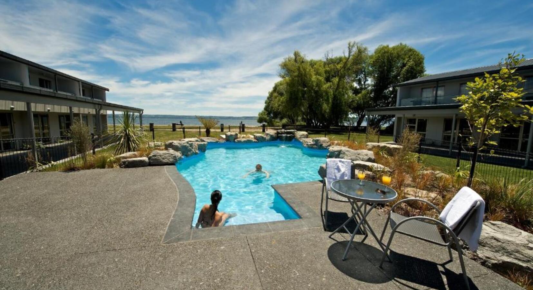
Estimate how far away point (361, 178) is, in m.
3.639
